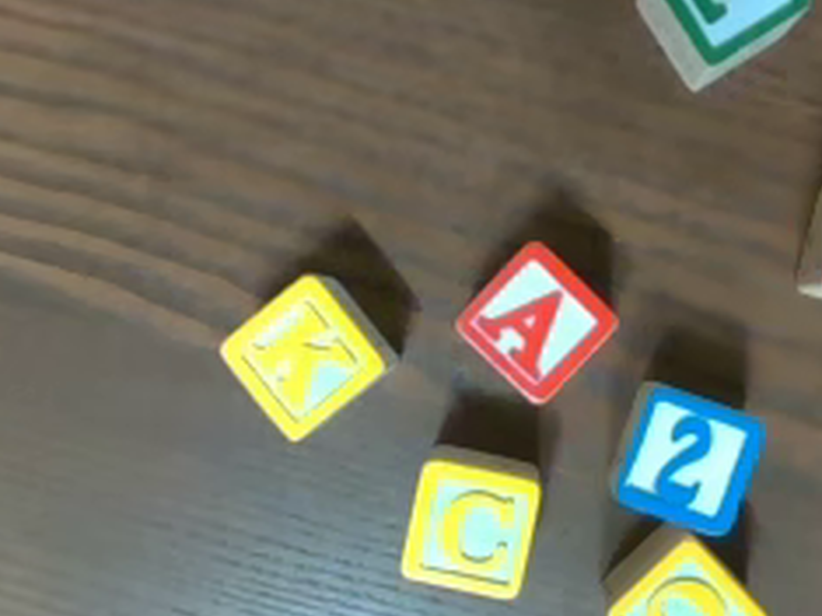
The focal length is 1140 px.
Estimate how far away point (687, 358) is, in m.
0.306
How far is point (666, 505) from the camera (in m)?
0.276
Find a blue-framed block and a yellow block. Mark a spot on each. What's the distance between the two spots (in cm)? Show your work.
Blue-framed block: pixel (690, 495), depth ~ 27.6 cm
Yellow block: pixel (309, 355), depth ~ 27.6 cm
Offset in the image plane ~ 9.8 cm
Depth offset = 27.6 - 27.6 = 0.0 cm
Straight-line distance = sqrt(offset in the image plane**2 + depth offset**2) = sqrt(9.8**2 + 0.0**2) = 9.8 cm
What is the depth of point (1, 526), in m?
0.309
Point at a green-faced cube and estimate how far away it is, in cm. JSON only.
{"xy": [722, 1], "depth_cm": 27.4}
